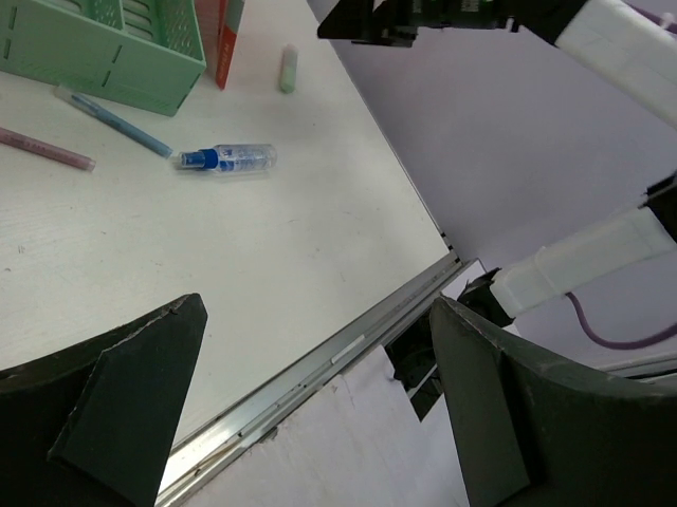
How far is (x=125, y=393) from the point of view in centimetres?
9.6

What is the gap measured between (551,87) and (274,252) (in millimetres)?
558

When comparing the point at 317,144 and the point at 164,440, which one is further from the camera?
the point at 317,144

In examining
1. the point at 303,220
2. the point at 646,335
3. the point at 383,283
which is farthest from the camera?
the point at 646,335

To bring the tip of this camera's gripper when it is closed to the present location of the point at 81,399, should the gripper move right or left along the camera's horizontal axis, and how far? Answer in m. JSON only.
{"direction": "left", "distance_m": 0.043}

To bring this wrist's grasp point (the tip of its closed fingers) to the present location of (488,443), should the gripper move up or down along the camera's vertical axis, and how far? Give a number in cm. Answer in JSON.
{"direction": "down", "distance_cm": 2.6}

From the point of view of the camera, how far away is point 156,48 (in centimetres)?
39.9

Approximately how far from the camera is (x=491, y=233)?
0.833 metres

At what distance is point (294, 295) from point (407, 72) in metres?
0.564

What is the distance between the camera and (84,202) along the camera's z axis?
1.261ft

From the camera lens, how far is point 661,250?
42.4cm

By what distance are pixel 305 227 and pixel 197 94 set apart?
0.726 feet

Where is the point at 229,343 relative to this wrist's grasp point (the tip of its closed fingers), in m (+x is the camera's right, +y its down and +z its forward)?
(-0.099, 0.072, 0.276)

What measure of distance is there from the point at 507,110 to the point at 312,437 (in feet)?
2.128

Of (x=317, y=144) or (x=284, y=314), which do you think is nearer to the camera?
(x=284, y=314)

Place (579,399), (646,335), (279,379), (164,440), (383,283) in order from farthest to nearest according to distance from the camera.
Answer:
(646,335), (383,283), (279,379), (164,440), (579,399)

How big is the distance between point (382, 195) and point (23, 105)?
515mm

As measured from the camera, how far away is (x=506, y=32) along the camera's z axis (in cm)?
71.1

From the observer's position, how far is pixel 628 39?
38.1 cm

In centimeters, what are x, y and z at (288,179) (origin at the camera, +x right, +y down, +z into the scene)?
(-5.9, -11.1, 58.5)

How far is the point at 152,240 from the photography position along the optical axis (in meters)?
0.415

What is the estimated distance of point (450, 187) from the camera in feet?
2.799

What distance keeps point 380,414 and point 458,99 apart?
0.596 m

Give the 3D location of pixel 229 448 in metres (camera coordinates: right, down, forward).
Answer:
(-0.096, 0.180, 0.388)

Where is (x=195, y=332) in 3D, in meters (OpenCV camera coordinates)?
(-0.047, 0.026, 0.144)

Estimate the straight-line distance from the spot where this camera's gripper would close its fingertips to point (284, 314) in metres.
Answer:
0.345

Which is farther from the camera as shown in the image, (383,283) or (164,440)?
(383,283)
